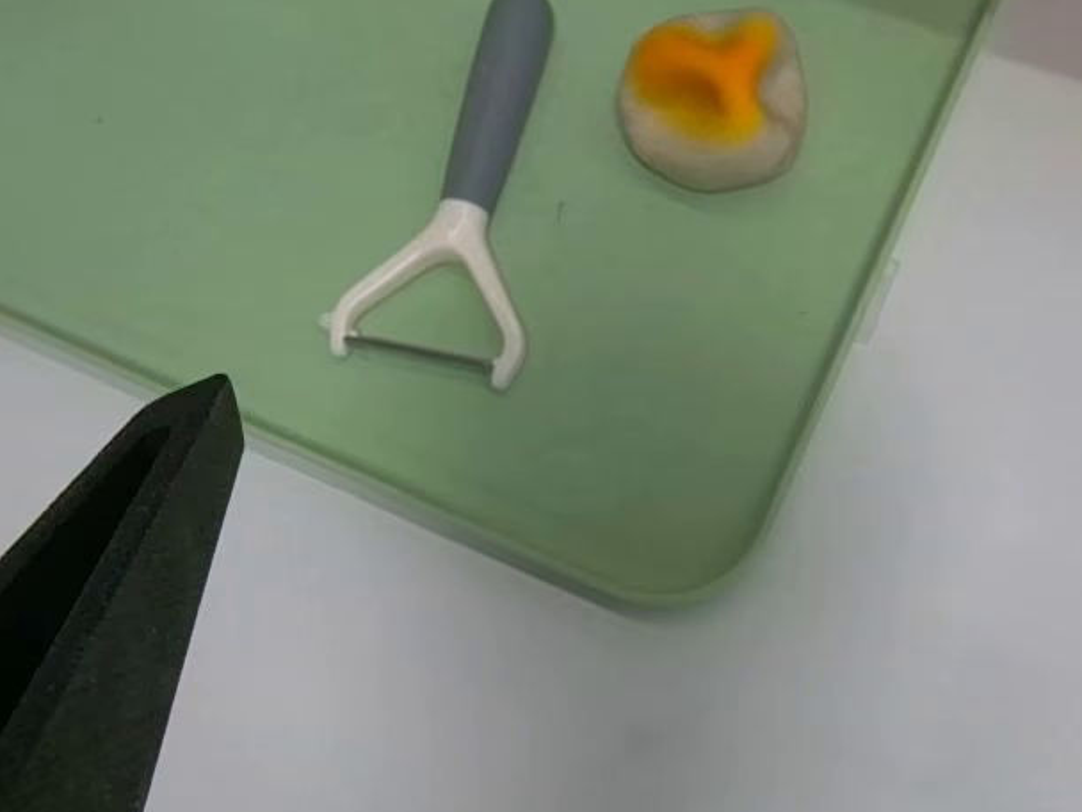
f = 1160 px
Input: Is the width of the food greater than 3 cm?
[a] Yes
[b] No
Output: a
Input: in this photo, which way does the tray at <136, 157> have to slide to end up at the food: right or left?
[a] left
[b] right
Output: b
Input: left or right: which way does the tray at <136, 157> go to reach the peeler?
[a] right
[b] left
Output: a
